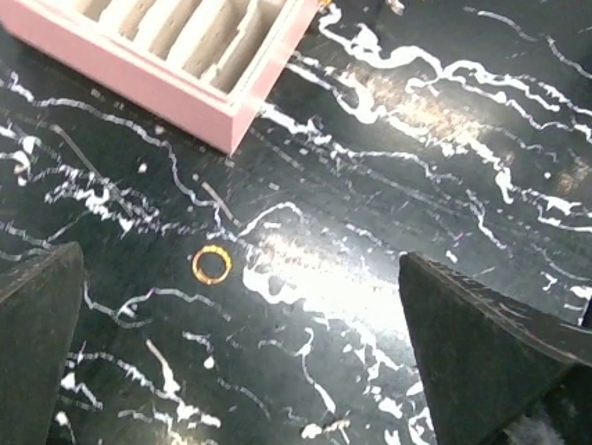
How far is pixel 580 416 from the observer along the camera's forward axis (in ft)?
0.24

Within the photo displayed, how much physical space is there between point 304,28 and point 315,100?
4.7cm

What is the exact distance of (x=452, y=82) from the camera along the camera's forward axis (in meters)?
0.37

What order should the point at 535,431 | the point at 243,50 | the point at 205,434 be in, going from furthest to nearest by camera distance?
the point at 205,434, the point at 243,50, the point at 535,431

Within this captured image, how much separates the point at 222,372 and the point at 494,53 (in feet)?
0.91

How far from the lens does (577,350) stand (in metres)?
0.09

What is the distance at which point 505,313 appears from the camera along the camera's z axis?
0.339ft

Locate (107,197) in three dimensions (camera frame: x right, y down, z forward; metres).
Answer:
(-0.118, -0.016, 0.329)

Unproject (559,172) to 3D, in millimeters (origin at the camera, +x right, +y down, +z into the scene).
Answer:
(173, -33, 370)

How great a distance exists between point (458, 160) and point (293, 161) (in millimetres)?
109

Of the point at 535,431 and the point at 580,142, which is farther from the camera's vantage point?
the point at 580,142

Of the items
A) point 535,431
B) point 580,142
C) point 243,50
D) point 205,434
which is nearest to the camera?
point 535,431

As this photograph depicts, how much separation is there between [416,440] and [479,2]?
0.960 feet

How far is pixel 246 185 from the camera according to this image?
0.34 meters

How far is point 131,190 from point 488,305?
0.27 meters

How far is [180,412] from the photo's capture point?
318 millimetres

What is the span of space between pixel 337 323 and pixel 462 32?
21.6cm

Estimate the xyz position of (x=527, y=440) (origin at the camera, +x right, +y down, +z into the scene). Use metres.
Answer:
(0.035, 0.033, 0.088)

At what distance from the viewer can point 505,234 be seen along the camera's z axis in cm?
35.8

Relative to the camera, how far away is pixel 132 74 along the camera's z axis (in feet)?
0.92

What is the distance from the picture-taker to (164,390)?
31.8cm

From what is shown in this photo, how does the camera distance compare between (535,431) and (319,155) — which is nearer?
(535,431)

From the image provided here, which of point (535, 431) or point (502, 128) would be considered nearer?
point (535, 431)
